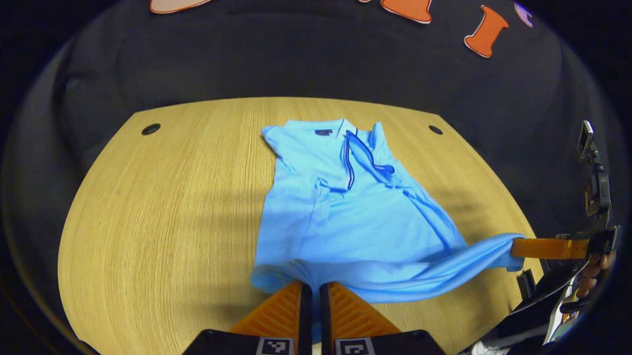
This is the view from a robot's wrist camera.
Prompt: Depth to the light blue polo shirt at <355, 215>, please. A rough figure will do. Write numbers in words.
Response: Thirty centimetres.

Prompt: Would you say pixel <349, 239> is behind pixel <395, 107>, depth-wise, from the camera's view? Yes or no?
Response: No.

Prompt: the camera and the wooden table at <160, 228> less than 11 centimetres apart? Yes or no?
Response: No.

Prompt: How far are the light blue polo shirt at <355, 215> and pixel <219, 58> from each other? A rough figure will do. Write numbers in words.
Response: Fifty-three centimetres.

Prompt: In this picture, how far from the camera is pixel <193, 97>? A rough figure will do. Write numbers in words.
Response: Fifty centimetres.

